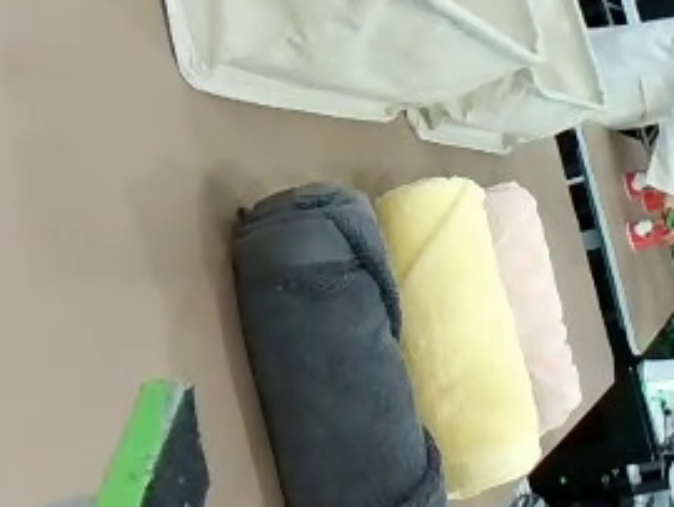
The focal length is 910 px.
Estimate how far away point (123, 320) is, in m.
0.363
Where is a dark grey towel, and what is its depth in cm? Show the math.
Location: (340, 383)
Edges: (264, 416), (409, 379)
Apparent size = sqrt((409 - 264)^2 + (416 - 379)^2) = 150 px
Actual size: about 7.4 cm
Distance = focal length * actual size / apparent size = 910 * 7.4 / 150 = 44.9 cm
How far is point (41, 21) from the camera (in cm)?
36.6
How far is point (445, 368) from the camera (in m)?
0.577
